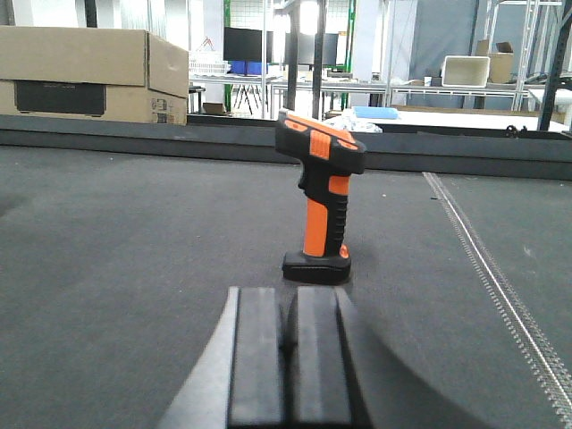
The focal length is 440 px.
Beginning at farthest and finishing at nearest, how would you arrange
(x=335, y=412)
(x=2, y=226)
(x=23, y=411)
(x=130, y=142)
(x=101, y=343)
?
(x=130, y=142) > (x=2, y=226) > (x=101, y=343) > (x=23, y=411) > (x=335, y=412)

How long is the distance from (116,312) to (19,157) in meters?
0.788

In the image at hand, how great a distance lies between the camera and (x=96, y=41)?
3.569 ft

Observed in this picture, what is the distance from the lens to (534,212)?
2.495 ft

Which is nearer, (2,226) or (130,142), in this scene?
(2,226)

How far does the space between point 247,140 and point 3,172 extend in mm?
521

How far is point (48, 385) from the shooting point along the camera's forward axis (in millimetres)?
337

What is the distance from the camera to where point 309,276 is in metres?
0.507

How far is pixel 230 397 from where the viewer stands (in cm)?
7.8

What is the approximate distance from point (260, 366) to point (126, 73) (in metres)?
1.135

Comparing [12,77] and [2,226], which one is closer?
[2,226]

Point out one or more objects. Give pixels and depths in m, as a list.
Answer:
- scanner [320,200]: 0.487 m

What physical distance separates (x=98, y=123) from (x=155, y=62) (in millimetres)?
211

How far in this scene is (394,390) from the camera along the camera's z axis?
3.01 inches

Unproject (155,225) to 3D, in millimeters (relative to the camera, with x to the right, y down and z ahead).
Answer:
(-196, 37, 665)

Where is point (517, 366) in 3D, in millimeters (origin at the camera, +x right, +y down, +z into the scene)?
(195, 140, 374)

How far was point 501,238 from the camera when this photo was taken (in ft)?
2.131

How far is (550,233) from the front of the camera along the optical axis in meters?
0.668
